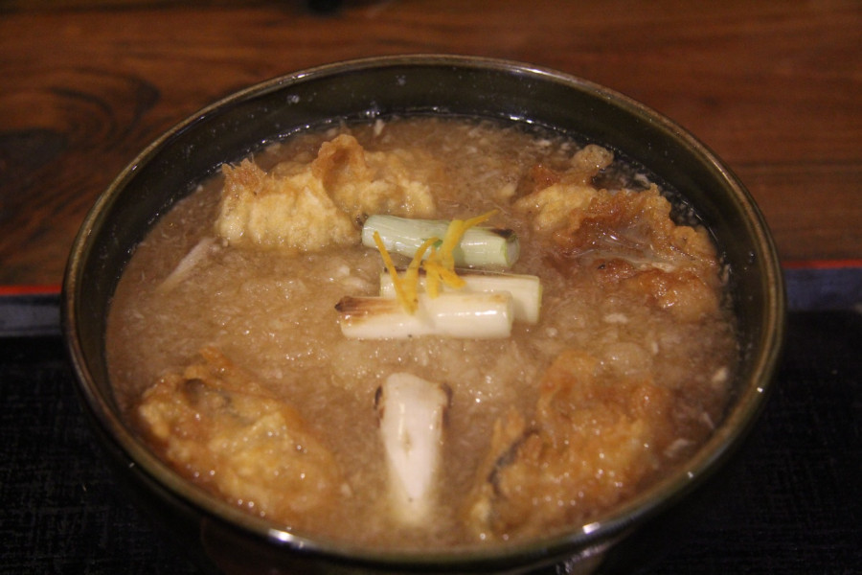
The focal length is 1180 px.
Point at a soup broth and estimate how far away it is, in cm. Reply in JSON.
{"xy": [505, 396], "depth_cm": 28.3}
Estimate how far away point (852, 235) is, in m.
0.403
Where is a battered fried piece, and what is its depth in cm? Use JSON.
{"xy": [321, 195], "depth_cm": 31.5}
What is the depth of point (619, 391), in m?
0.279
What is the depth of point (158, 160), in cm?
31.5
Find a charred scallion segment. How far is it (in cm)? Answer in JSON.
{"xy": [427, 317], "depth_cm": 29.0}
